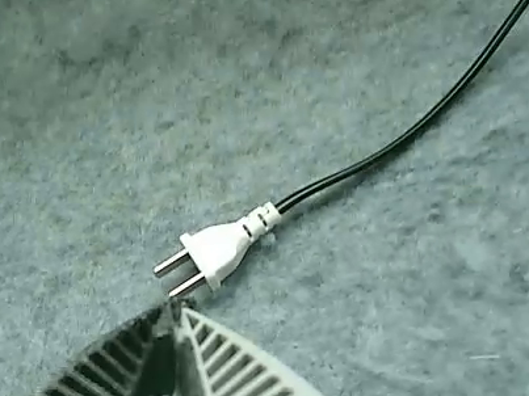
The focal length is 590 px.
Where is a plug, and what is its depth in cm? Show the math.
Pixel: (215, 249)
Endpoints: (199, 230), (237, 265)
Size in pixels = sqrt((237 - 199)^2 + (265 - 230)^2) = 52 px
Physical size: about 2.0 cm
Distance from the camera = focal length * physical size / size in pixels = 590 * 2.0 / 52 = 22.7 cm
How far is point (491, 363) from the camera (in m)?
0.194
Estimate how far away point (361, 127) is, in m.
0.243
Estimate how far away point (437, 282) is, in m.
0.209
